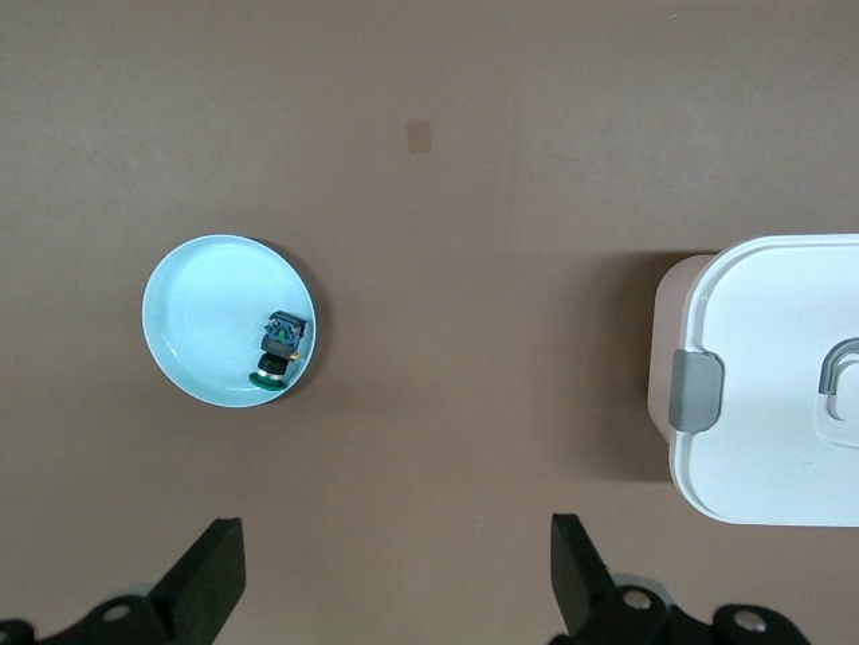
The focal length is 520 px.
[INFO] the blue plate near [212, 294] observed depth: 56cm
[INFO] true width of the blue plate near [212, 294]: 18cm
